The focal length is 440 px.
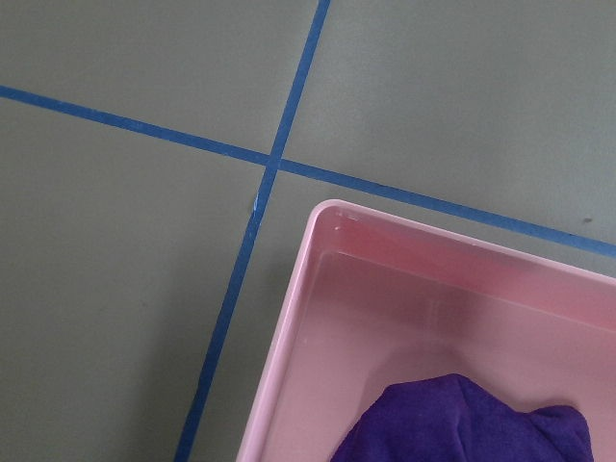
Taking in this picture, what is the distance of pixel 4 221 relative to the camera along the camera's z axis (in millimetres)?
359

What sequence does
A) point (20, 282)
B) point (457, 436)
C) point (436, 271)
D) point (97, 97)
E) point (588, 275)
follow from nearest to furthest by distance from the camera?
point (588, 275) → point (457, 436) → point (436, 271) → point (20, 282) → point (97, 97)

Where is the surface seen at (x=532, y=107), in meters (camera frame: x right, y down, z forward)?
(0.192, -0.105, 0.381)

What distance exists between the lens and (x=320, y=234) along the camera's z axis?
302 mm

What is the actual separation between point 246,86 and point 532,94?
24.7 centimetres

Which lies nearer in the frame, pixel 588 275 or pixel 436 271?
pixel 588 275

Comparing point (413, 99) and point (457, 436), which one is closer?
point (457, 436)

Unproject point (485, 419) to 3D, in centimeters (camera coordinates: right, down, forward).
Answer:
(12.1, 13.0, 30.5)

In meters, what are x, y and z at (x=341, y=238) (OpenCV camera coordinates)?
(0.023, 0.006, 0.315)

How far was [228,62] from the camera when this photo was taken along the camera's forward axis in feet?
1.281

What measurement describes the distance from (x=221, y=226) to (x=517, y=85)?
281mm

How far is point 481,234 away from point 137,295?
277 mm

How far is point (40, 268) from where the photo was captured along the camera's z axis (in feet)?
1.151

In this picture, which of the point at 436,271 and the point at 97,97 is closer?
the point at 436,271

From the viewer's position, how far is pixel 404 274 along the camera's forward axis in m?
0.347

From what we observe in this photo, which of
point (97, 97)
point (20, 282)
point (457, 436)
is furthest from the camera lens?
point (97, 97)

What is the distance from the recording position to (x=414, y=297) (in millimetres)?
344

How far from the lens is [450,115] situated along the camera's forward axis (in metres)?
0.380

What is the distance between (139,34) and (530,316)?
405 mm

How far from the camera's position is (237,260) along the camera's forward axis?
0.353m

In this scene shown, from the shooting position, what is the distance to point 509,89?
0.385m

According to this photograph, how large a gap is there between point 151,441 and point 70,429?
0.061m

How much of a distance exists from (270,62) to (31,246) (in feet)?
0.821
